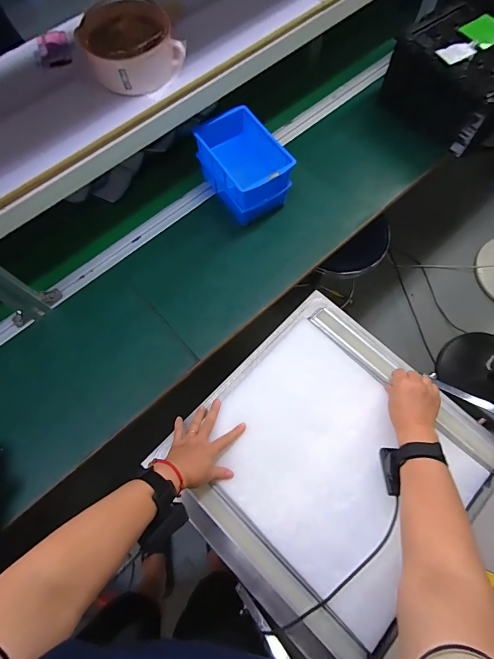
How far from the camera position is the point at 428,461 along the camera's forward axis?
1.547 feet

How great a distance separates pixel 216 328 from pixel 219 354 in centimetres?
5.8

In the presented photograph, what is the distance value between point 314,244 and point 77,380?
56.5cm

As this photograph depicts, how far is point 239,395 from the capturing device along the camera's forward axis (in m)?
0.631

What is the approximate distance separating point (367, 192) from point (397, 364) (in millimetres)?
426

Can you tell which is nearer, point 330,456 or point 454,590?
point 454,590

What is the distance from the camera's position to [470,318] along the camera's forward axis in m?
1.560

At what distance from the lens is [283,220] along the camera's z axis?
76.5 cm

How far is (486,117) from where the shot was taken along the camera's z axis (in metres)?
0.748

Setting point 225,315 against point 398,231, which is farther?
point 398,231

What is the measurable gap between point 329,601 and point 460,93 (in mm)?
993

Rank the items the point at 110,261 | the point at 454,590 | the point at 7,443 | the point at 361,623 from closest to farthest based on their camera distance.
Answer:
the point at 454,590 → the point at 361,623 → the point at 7,443 → the point at 110,261

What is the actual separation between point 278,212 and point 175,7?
0.418 m

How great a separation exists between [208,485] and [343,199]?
68.4 centimetres

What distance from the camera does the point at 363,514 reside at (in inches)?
22.35

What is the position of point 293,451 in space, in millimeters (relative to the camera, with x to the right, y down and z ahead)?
(82, 218, 604)

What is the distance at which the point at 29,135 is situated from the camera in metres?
0.619

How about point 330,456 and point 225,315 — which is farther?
point 225,315

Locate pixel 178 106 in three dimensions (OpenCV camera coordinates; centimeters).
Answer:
(-12.6, -40.8, 62.0)

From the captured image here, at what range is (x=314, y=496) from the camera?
0.580m

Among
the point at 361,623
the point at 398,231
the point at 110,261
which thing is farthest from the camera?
the point at 398,231

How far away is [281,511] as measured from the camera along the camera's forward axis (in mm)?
572

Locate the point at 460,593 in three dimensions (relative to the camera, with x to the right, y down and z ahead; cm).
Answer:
(21.4, 26.6, 34.1)
